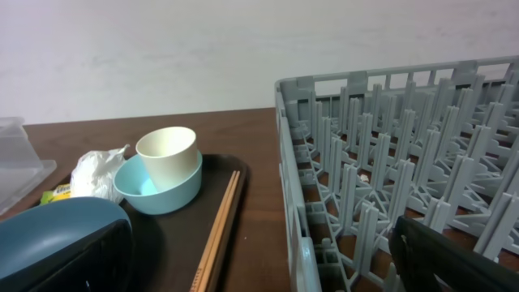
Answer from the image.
Q1. How far must the arm move sideways so the gripper is aligned with the small light-blue bowl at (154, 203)? Answer in a sentence.
A1. Seen from the wrist camera, the small light-blue bowl is offset from the fingertips by 12.8 centimeters to the left.

Q2. Estimate the left/right move needed to align the gripper with the white tissue paper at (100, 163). Answer in a sentence.
A2. I need to move sideways to line up with the white tissue paper, and the move is 23.0 centimeters to the left.

Q3. hmm, the brown serving tray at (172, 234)... left of my hand or right? Answer in a sentence.
A3. To reach the brown serving tray, the hand has to go left.

Q4. Could you estimate how far the brown serving tray is from the camera? Answer in a sentence.
A4. The camera sees the brown serving tray at a depth of 31.6 centimeters.

